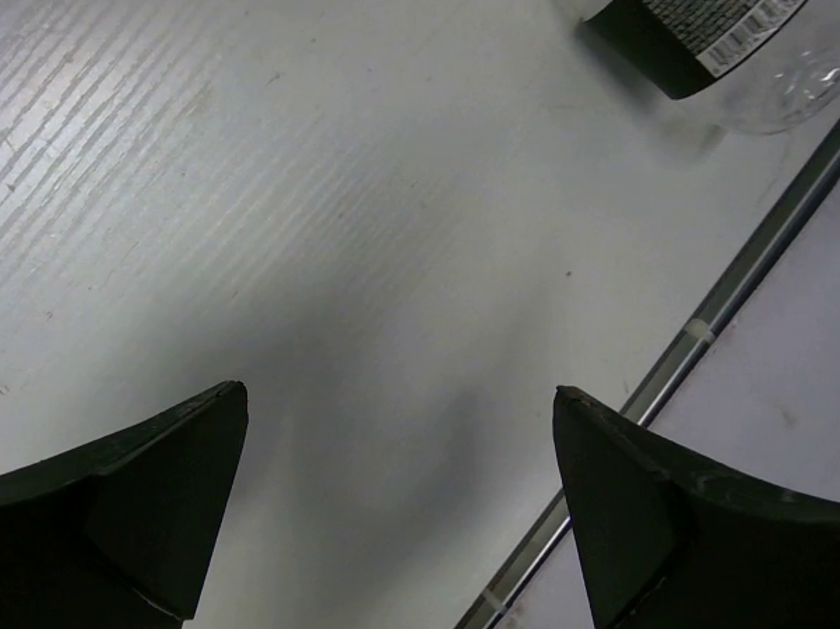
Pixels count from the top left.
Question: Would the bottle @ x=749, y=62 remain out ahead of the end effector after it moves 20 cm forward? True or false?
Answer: false

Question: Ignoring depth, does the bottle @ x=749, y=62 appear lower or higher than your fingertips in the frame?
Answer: higher

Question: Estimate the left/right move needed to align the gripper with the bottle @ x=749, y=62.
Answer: right by 11 cm

